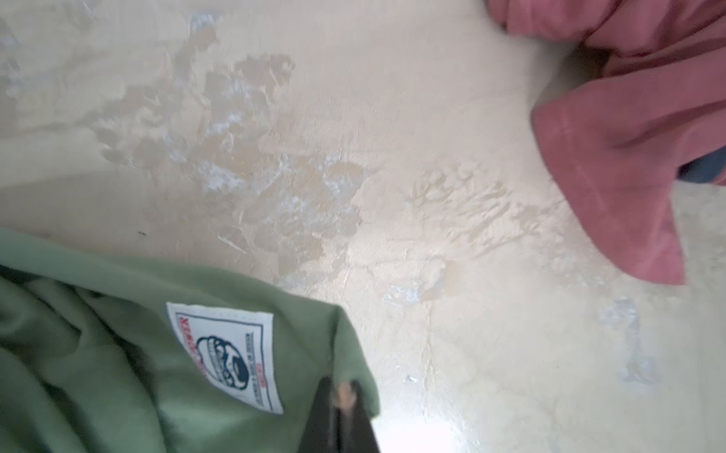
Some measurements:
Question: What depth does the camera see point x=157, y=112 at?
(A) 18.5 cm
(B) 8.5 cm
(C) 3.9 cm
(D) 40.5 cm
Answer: A

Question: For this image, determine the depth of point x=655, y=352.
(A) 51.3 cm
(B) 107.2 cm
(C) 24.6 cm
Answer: C

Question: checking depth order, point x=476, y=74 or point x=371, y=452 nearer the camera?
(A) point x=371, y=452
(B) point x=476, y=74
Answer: A

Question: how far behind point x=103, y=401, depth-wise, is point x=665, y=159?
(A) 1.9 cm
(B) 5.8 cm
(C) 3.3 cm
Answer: B

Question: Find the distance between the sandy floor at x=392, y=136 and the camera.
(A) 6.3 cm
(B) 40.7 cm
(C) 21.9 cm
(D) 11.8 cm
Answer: C

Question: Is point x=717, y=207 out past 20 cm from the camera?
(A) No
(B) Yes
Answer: B

